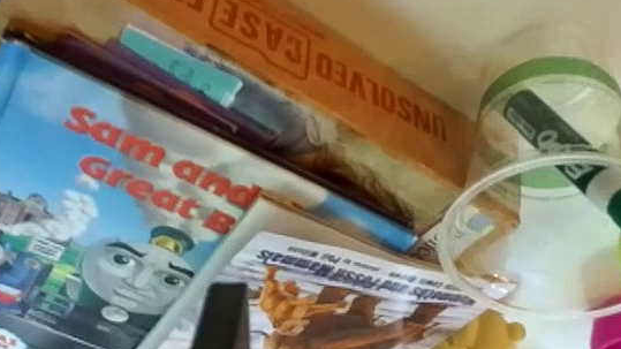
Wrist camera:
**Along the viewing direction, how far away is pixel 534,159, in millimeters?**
about 346 millimeters

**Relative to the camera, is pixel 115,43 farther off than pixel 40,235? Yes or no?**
no

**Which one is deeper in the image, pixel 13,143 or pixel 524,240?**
pixel 524,240

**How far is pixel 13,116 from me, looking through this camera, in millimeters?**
about 358 millimeters

